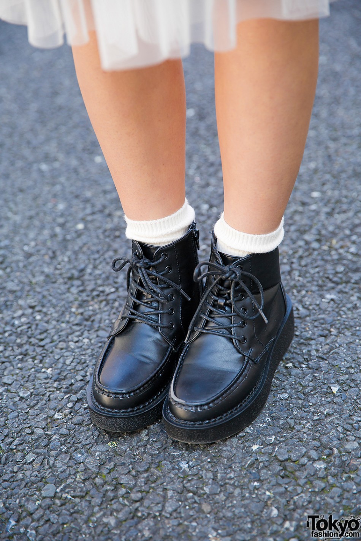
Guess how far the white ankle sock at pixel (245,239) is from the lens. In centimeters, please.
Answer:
About 85.9 centimeters.
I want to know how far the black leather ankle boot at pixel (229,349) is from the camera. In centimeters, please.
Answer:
About 87.8 centimeters.
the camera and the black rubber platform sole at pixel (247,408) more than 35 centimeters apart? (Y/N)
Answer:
Y.
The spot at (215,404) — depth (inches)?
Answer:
About 33.3 inches.
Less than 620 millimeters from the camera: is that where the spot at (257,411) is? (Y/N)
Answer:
N.
